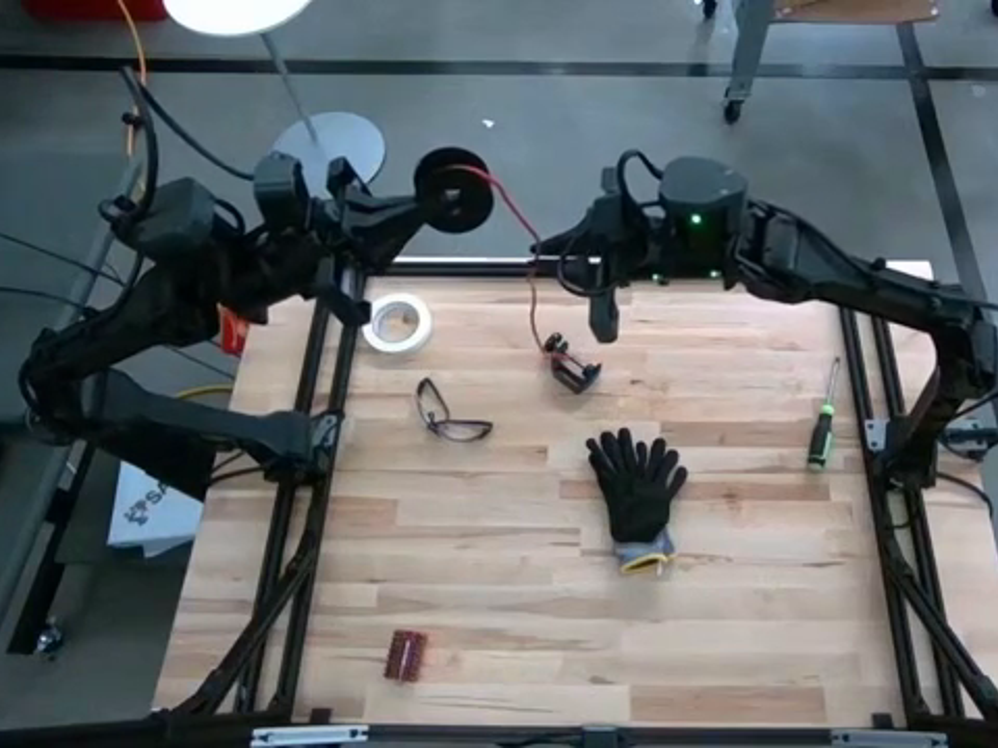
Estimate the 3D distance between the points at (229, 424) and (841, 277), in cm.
75.6
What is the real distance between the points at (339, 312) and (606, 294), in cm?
24.8
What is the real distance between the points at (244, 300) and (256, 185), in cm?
11.4
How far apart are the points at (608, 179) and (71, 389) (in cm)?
58.5
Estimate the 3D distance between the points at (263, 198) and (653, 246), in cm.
34.7
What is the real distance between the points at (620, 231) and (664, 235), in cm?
6.6
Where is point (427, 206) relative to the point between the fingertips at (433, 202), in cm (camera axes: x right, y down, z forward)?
-0.4, 0.5, -0.4
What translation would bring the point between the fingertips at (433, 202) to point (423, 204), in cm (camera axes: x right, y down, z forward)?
-0.7, 0.4, -0.7
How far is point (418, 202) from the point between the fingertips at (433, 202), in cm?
1.3
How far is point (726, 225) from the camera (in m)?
0.606
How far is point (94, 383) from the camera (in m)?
0.725
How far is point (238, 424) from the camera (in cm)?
86.7
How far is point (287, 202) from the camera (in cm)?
52.1
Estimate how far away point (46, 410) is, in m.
0.674
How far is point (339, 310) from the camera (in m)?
0.523
